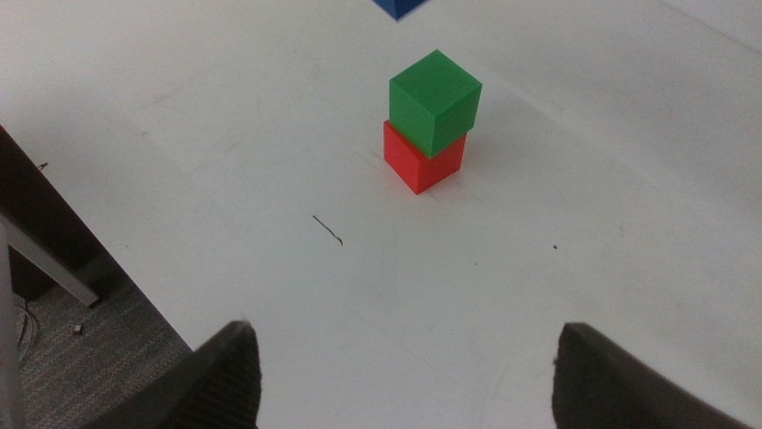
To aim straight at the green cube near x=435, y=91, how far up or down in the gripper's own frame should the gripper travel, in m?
up: 0.017
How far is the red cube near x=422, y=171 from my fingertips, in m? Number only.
0.335
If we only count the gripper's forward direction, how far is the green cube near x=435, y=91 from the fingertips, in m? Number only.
0.306
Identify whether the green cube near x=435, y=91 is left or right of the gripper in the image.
right
